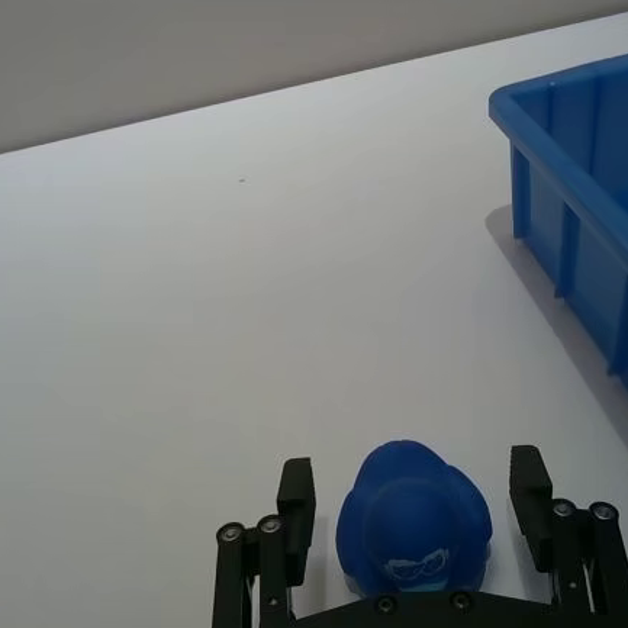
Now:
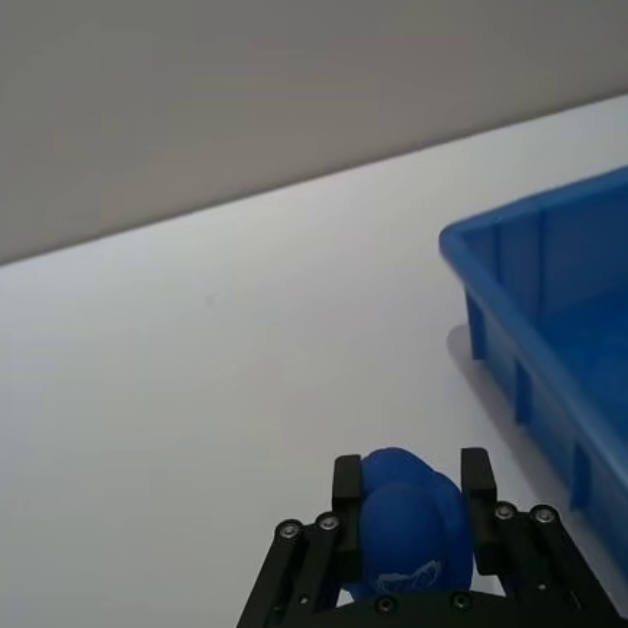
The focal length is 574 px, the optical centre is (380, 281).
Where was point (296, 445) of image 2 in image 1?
[328, 312]
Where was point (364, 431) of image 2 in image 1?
[398, 302]
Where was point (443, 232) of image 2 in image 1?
[493, 94]
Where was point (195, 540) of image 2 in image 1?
[226, 390]
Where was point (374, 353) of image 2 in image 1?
[411, 232]
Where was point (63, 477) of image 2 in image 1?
[98, 332]
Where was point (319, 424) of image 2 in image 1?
[352, 294]
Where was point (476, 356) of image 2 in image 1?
[517, 233]
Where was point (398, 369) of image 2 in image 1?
[434, 247]
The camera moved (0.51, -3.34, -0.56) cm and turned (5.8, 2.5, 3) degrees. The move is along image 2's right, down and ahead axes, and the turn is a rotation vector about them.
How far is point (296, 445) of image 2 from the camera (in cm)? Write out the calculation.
Same point in image 1: (328, 312)
Lens distortion: small
With the camera's turn undone = (328, 312) rotated by (-5.8, -2.5, -3) degrees = (305, 374)
Shift in y = 374 - 445 = -71 px
Pixels from centre = 374 - 281 = 93 px
Depth = (focal length * move down - pixels from centre * move ahead) / shift = (574 * (-3.34) - 93 * (-0.56)) / (-71) = (-1917.16 - (-52.08)) / (-71) = -1865.08 / (-71) = 26.3 cm
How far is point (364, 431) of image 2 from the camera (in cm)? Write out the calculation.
Same point in image 1: (398, 302)
Lens distortion: small
With the camera's turn undone = (398, 302) rotated by (-5.8, -2.5, -3) degrees = (376, 360)
Shift in y = 360 - 431 = -71 px
Pixels from centre = 360 - 281 = 79 px
Depth = (focal length * move down - pixels from centre * move ahead) / shift = (574 * (-3.34) - 79 * (-0.56)) / (-71) = (-1917.16 - (-44.24)) / (-71) = -1872.92 / (-71) = 26.4 cm
